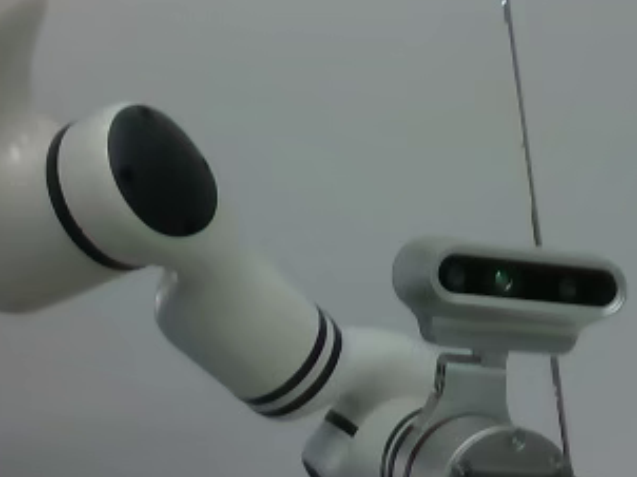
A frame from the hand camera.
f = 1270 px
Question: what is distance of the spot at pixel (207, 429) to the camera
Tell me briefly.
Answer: Roughly 87 cm from the viewpoint.

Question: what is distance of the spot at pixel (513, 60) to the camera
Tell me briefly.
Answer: Roughly 86 cm from the viewpoint.

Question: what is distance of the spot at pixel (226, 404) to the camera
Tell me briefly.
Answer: Roughly 87 cm from the viewpoint.

